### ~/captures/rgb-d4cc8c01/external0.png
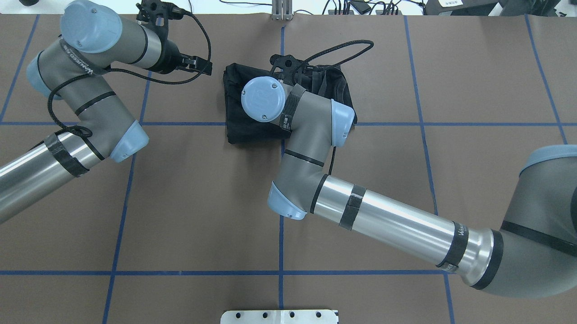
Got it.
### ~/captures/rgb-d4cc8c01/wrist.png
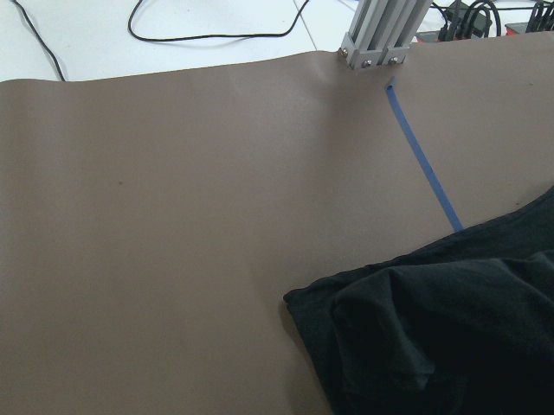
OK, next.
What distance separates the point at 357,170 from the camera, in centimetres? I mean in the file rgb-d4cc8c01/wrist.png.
The depth is 37.5 cm.
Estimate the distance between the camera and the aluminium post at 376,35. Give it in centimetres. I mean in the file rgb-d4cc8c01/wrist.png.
It's roughly 40.0 cm from the lens.
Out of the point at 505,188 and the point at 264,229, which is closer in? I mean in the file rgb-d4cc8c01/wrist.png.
Should be the point at 264,229.
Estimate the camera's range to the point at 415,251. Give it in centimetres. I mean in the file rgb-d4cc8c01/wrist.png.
Approximately 34.3 cm.
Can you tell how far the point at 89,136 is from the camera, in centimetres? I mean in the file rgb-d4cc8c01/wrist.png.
The depth is 35.1 cm.
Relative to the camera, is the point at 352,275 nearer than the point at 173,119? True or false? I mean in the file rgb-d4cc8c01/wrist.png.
True
